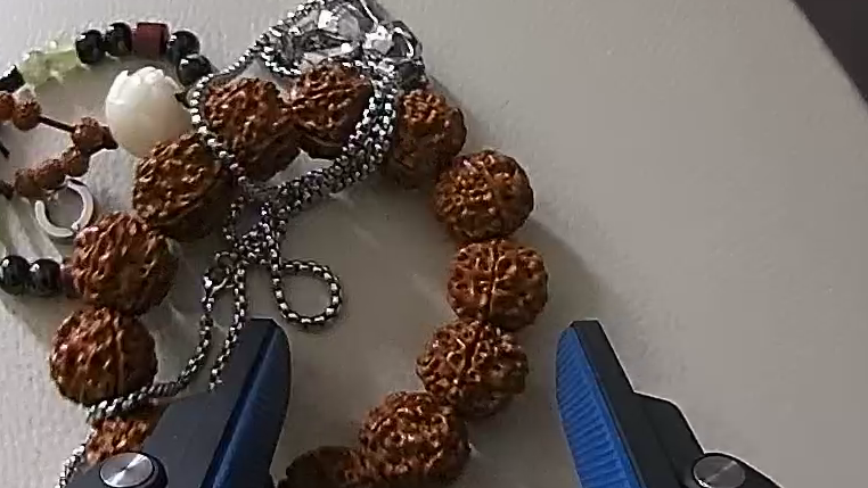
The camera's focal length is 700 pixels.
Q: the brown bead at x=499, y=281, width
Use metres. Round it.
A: 0.02
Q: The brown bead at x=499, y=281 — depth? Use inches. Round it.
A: 5
